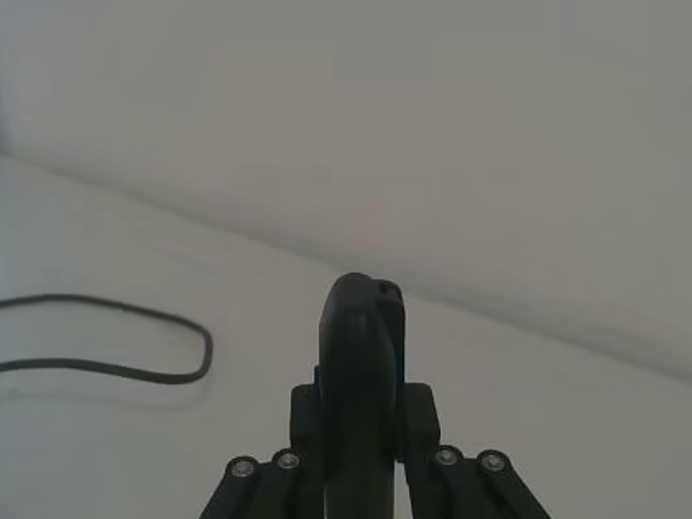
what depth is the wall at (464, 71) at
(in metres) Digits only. 0.424
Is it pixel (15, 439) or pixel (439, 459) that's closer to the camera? pixel (439, 459)
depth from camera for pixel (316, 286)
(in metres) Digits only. 0.503
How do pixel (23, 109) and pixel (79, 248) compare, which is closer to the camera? pixel (79, 248)
